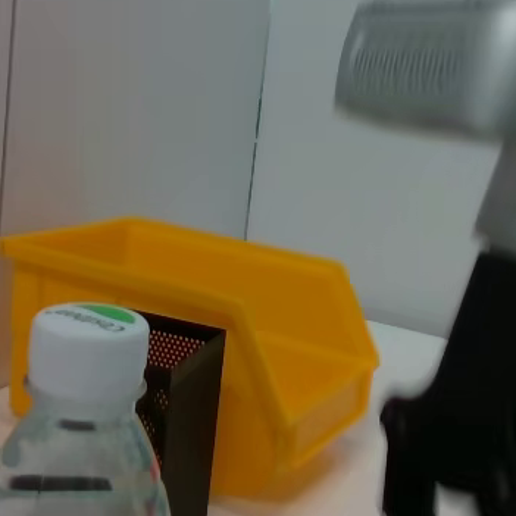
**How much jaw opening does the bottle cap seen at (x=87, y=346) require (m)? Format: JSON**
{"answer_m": 0.031}

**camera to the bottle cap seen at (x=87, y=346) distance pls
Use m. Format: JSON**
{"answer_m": 0.229}

